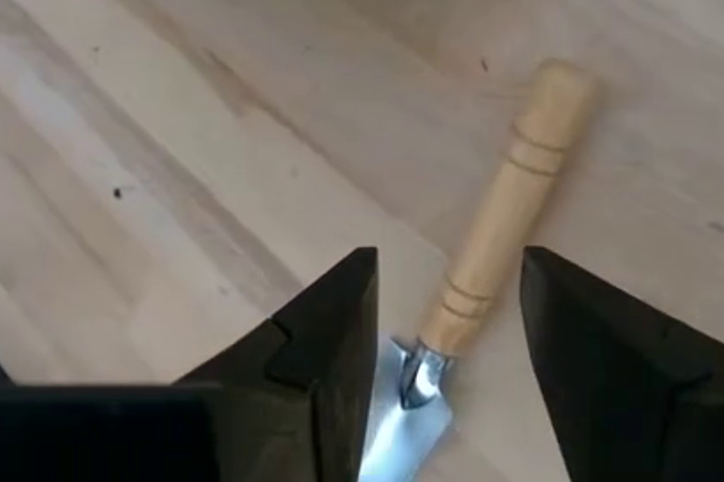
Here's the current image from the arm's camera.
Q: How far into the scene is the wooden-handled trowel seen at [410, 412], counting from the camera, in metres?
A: 0.188 m
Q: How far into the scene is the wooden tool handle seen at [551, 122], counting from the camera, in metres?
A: 0.143 m
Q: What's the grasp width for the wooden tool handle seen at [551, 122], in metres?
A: 0.015 m
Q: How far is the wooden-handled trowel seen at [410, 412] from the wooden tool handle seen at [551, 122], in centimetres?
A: 10.7 cm
